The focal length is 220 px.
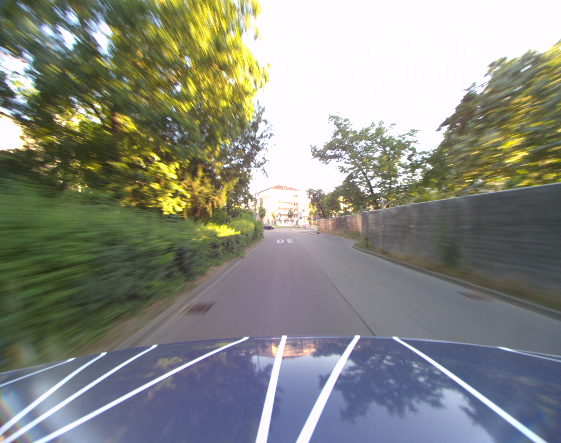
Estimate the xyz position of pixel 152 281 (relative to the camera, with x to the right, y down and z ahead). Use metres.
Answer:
(-2.41, 1.14, 4.09)

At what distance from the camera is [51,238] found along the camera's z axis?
243 centimetres

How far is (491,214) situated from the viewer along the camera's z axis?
4.93 m

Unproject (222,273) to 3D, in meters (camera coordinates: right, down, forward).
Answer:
(-1.88, 1.70, 6.96)

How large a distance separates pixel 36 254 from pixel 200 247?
4148 mm

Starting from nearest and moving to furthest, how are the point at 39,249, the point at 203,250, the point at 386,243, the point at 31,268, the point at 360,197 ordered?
the point at 31,268, the point at 39,249, the point at 203,250, the point at 386,243, the point at 360,197

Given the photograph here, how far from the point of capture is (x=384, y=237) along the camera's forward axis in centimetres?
1027

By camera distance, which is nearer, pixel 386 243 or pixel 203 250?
pixel 203 250

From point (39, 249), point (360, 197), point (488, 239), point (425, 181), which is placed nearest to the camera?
point (39, 249)

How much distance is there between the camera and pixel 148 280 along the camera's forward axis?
13.1 feet

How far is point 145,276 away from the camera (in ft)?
12.4

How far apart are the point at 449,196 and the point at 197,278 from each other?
53.1ft

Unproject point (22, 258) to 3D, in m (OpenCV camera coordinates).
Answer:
(-2.48, 0.36, 2.12)

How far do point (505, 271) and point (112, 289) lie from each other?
7487mm

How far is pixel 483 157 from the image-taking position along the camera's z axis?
21.8 ft

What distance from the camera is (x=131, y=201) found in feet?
33.0

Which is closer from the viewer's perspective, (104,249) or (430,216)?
(104,249)

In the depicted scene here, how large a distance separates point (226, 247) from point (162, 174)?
371 cm

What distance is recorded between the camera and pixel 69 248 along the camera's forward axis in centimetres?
268

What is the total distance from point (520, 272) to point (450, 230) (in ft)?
6.60

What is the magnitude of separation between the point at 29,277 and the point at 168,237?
9.23ft

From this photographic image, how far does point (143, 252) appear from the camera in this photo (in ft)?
12.1
